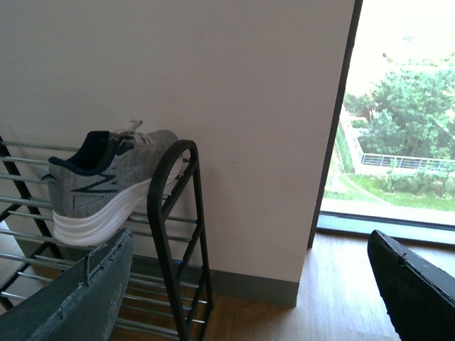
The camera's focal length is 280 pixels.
the sneaker at (97, 186) from gripper fingertips = 298 millimeters.
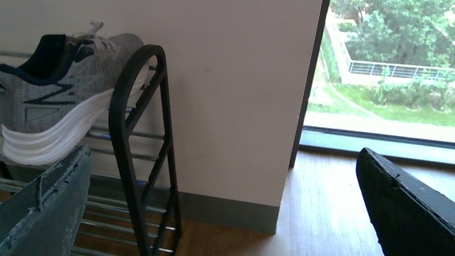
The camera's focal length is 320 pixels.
the sneaker at (51, 97) from gripper fingertips = 299 millimeters.
